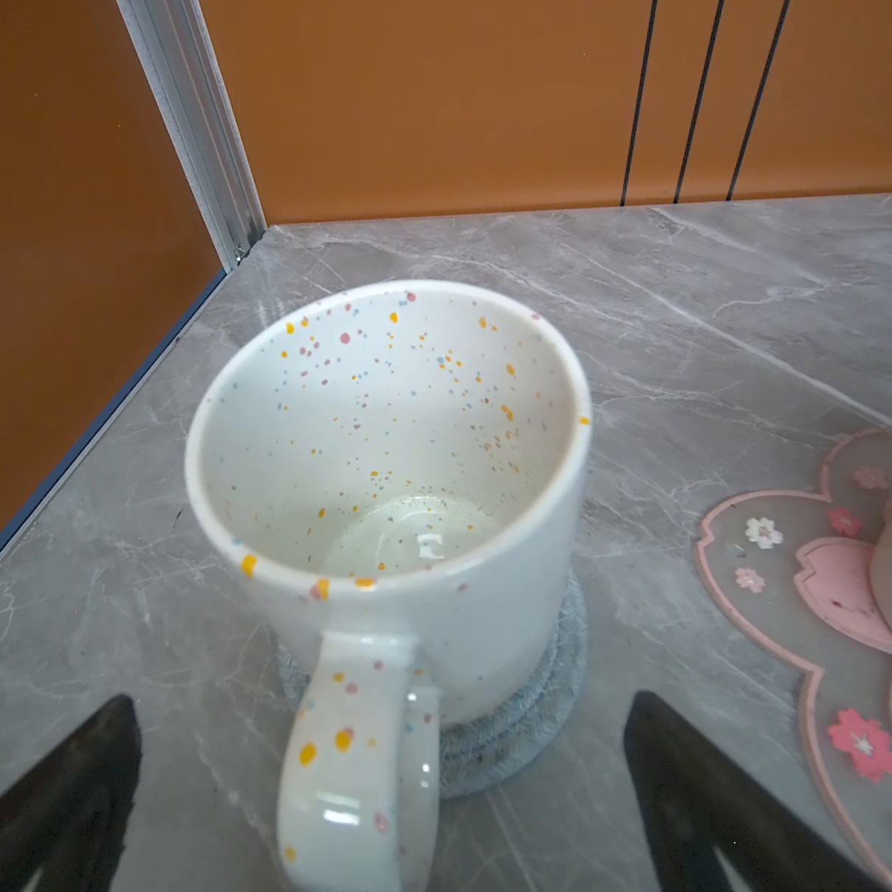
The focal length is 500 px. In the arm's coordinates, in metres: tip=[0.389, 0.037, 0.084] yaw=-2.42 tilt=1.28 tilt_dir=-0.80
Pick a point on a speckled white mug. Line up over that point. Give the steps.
Speckled white mug: at (383, 432)
Spot straight below the gripper: (378, 726)
Gap right in the image ≈ -0.001 m
Gap up in the image ≈ 0.096 m
Image right, in the arm's axes = (cos(yaw), sin(yaw)) = (cos(-2.42), sin(-2.42)) = (-0.751, -0.661)
Image up, in the arm's axes = (-sin(yaw), cos(yaw)) = (0.661, -0.751)
Move = gap right × image right + gap up × image up = -0.001 × (-0.751, -0.661) + 0.096 × (0.661, -0.751) = (0.064, -0.071) m
Target = tip + move = (0.389, 0.037) + (0.064, -0.071) = (0.453, -0.034) m
Length of the move = √(0.064² + (-0.071)²) = 0.096 m
Lined up to begin with (within 0.02 m)? 0.096 ≥ 0.02, so no
